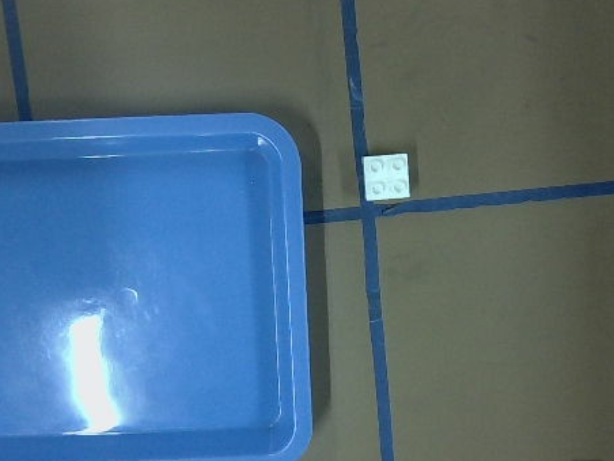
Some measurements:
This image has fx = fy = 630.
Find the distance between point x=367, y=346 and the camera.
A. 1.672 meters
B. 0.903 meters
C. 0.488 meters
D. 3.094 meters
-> C.
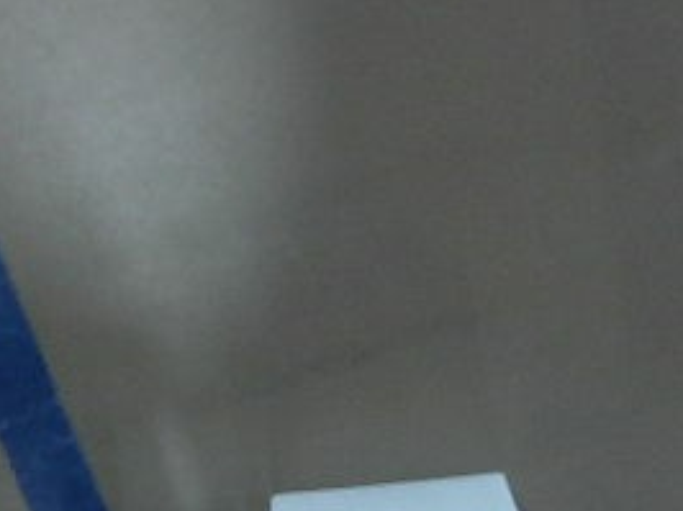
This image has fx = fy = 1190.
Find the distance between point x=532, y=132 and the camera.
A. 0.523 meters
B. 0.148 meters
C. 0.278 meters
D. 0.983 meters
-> B.
